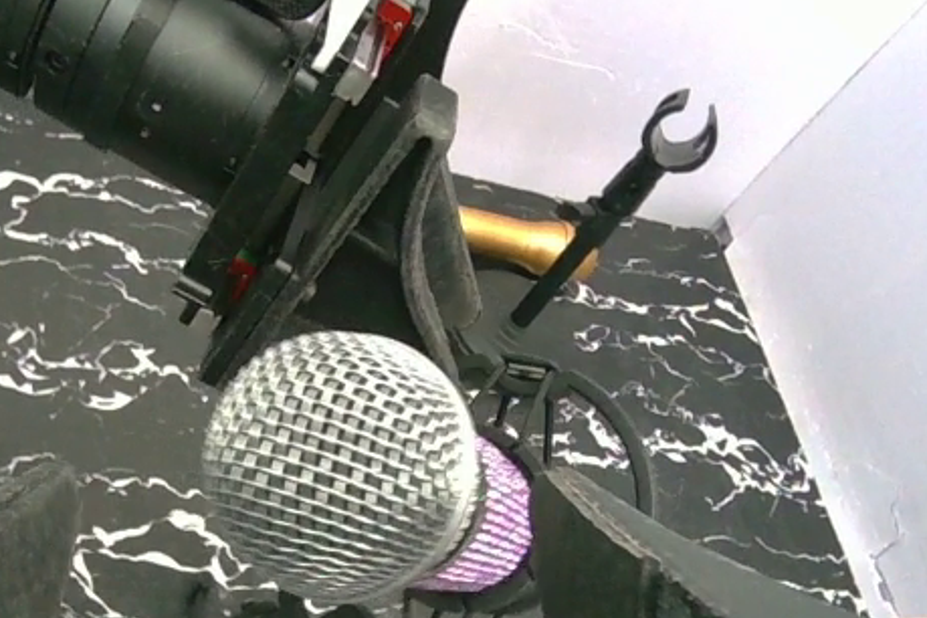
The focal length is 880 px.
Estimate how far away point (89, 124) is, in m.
0.22
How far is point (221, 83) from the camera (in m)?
0.21
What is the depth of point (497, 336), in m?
0.65
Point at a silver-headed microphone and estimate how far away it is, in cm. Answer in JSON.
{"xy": [372, 501], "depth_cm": 14.9}
